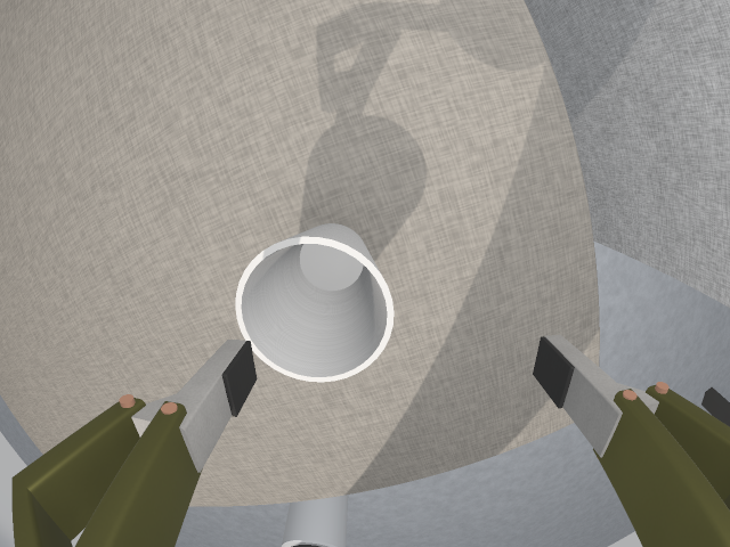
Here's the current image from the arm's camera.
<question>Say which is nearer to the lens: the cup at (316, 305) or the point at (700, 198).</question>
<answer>cup at (316, 305)</answer>
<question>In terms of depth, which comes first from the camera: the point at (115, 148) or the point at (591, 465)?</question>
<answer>point at (115, 148)</answer>
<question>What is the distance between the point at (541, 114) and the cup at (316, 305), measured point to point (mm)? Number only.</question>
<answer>208</answer>
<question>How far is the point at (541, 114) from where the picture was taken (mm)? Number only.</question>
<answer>200</answer>
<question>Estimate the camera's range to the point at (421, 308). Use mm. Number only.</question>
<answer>247</answer>
